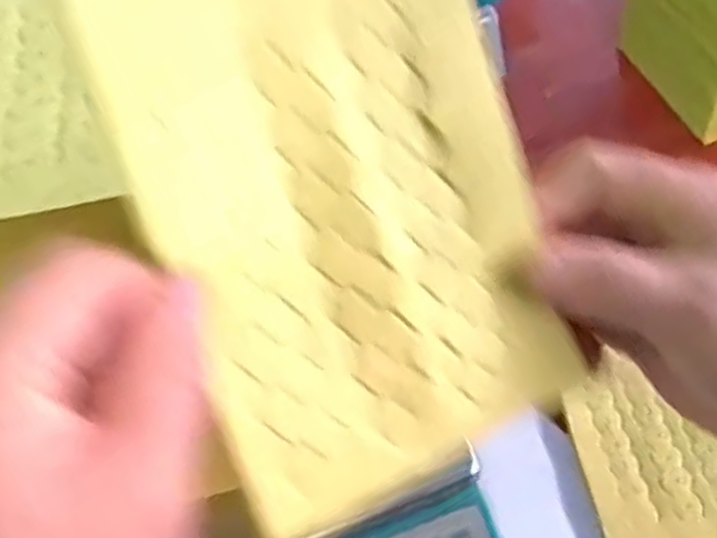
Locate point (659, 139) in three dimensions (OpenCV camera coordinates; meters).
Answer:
(0.288, -0.122, 0.734)

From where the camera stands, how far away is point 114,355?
0.19m

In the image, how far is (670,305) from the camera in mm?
240

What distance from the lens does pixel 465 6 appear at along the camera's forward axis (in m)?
0.25

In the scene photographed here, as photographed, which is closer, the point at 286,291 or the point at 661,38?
the point at 286,291

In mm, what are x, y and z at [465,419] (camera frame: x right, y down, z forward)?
(35, 48, 246)

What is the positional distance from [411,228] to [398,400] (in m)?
0.05

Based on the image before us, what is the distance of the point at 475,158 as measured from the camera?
0.25 metres

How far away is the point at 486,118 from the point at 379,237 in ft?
0.17

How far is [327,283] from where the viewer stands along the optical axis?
0.761 feet

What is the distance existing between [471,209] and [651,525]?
34.8cm

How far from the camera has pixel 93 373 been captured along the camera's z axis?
18.6 cm

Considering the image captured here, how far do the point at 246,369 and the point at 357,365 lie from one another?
0.110ft

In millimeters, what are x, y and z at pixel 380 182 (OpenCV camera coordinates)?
(7, -26, 239)

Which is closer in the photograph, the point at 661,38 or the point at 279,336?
the point at 279,336

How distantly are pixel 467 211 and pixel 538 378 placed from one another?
60mm

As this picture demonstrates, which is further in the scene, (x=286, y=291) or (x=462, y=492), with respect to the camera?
(x=462, y=492)

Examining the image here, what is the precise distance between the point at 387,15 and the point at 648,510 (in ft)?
1.31

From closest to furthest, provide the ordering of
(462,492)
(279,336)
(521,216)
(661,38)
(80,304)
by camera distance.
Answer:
(80,304) → (279,336) → (521,216) → (462,492) → (661,38)

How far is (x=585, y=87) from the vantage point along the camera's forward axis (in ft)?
2.53

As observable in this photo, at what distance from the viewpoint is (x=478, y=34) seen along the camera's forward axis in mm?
247

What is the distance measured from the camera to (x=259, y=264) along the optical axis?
0.733 feet

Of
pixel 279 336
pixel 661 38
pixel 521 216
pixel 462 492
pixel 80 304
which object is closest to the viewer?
pixel 80 304
